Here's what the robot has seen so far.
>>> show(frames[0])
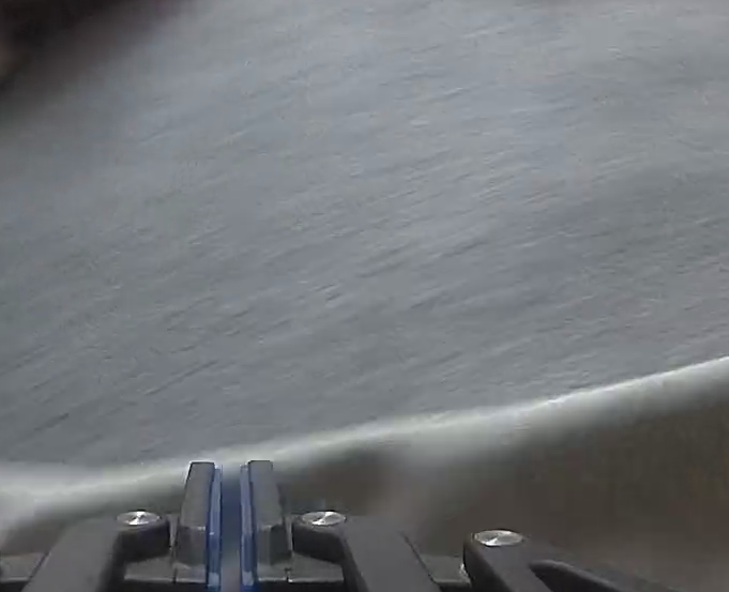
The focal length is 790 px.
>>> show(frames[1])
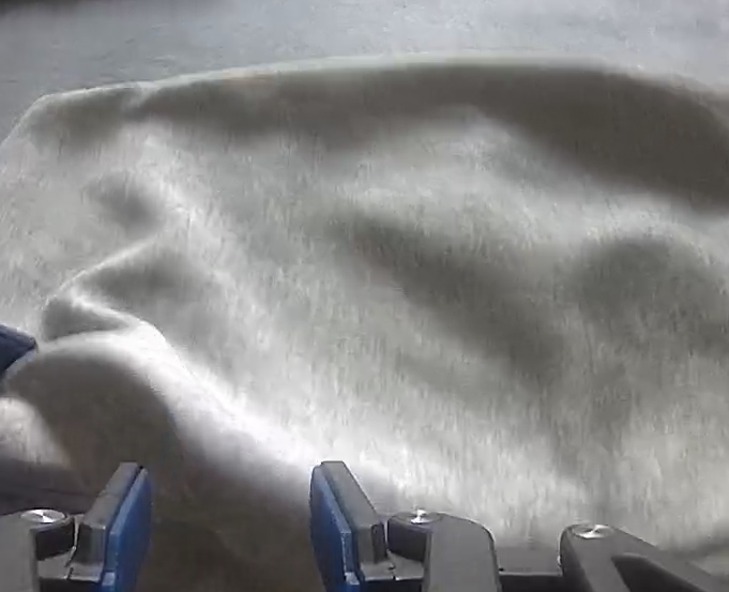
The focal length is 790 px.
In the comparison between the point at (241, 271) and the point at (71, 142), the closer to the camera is the point at (241, 271).
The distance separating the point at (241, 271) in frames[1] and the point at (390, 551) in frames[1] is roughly 187 millimetres.
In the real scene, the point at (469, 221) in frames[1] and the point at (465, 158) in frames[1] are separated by 34 millimetres, point to point.
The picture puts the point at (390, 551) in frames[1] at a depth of 99 millimetres.
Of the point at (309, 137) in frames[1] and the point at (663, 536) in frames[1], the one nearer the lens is the point at (663, 536) in frames[1].
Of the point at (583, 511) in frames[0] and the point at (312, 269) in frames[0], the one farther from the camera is the point at (312, 269) in frames[0].
